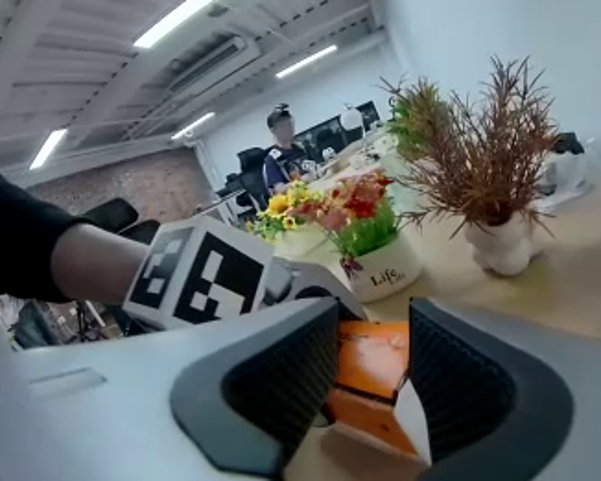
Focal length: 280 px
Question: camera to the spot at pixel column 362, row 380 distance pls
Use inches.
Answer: about 7.4 inches

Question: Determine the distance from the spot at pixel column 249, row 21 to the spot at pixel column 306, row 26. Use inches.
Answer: about 36.8 inches

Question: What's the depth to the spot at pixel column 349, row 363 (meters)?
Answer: about 0.207 meters

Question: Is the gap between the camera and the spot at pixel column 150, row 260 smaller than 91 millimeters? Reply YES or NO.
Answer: NO

